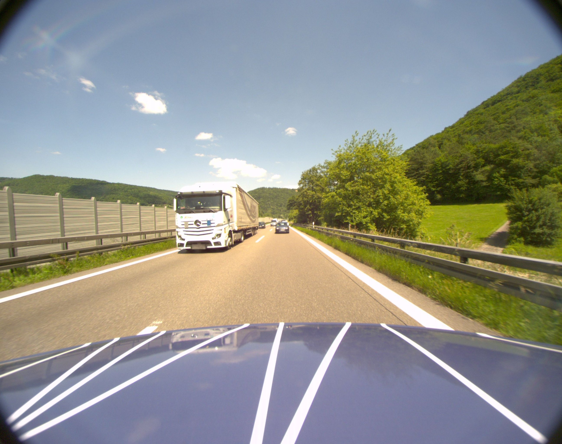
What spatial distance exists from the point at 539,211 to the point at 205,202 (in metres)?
42.7

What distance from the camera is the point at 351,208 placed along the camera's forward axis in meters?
20.2

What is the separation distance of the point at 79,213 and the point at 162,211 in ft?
27.1

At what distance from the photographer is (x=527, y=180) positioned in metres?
66.5

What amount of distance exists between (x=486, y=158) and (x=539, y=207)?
70.9m

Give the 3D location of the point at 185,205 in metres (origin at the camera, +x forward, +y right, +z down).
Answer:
(11.05, -5.39, -1.03)

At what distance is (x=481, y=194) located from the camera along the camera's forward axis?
76453 mm

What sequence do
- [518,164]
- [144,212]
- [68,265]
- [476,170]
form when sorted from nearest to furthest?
[68,265]
[144,212]
[518,164]
[476,170]

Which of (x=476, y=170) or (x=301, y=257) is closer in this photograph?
(x=301, y=257)

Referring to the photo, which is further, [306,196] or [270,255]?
[306,196]

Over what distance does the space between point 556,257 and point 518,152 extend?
2774 inches

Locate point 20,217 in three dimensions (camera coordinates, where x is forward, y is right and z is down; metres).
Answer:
(9.16, -12.15, -0.31)

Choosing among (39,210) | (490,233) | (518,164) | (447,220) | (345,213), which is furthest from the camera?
(518,164)

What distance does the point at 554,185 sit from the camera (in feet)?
169

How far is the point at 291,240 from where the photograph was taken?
55.1 feet

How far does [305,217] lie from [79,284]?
142 feet

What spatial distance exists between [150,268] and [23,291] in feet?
9.47

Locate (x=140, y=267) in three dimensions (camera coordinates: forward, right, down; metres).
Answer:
(7.76, -5.58, 1.69)

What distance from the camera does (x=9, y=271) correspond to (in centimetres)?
530

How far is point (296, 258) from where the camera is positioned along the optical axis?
28.7ft

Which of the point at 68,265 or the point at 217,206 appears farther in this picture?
the point at 217,206

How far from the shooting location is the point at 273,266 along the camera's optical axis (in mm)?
7321

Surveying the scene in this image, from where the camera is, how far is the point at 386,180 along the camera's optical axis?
62.0ft
